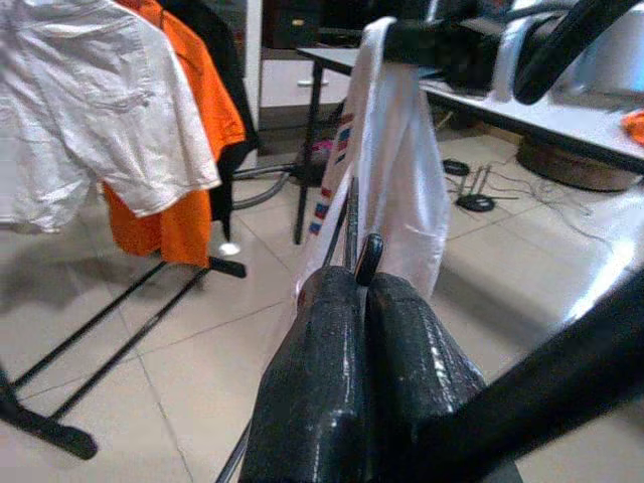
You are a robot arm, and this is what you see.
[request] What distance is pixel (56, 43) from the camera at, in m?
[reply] about 0.722 metres
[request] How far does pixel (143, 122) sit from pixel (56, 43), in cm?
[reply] about 18.7 centimetres
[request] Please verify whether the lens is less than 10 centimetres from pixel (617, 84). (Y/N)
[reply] N
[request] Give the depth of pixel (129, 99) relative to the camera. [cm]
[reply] about 79.2 centimetres
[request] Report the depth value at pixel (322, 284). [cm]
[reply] about 8.2 centimetres
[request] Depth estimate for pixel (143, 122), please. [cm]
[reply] about 81.6 centimetres
